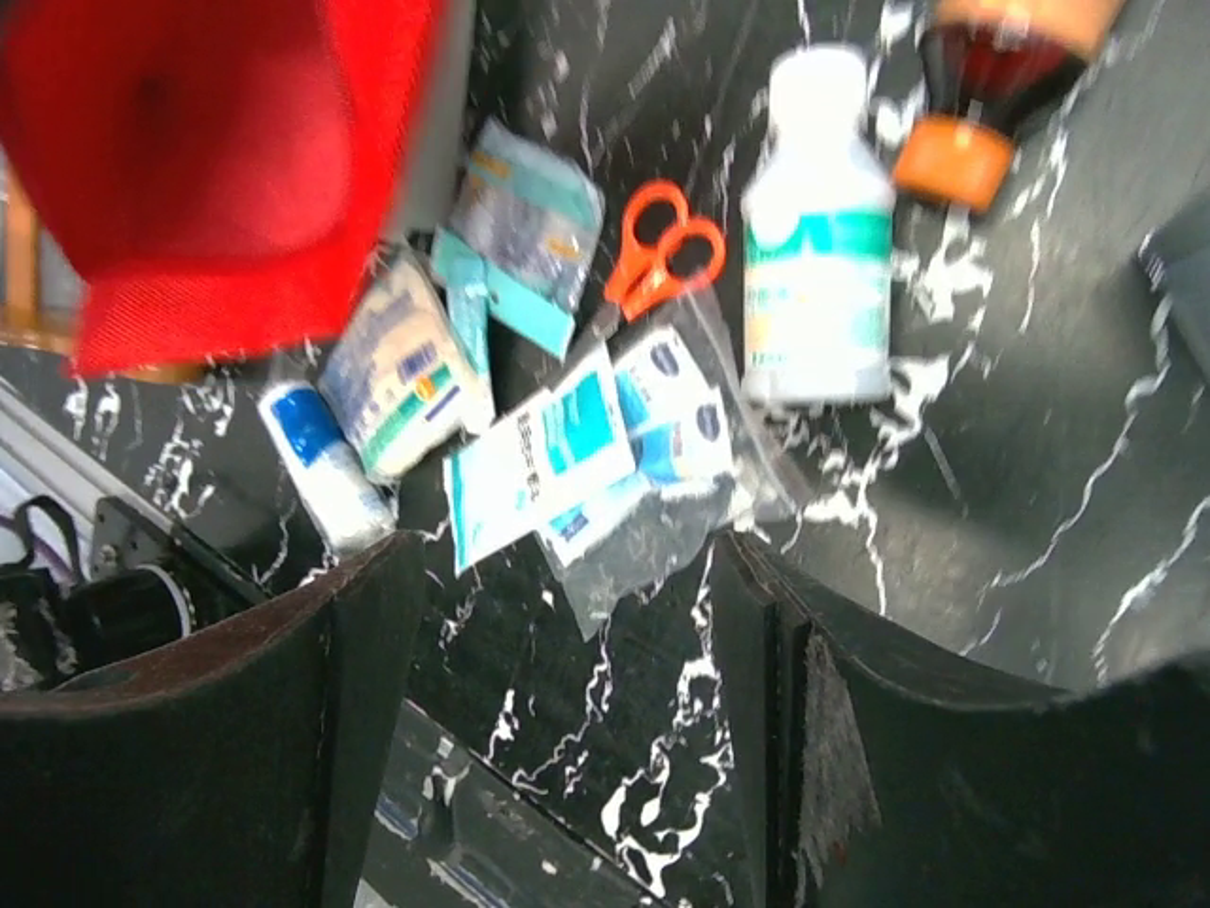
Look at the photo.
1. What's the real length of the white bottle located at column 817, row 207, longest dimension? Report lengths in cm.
10.2 centimeters
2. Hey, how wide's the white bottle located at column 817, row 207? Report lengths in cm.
4.1 centimeters
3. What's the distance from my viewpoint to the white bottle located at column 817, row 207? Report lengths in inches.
8.2 inches
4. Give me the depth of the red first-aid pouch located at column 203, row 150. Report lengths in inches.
7.6 inches
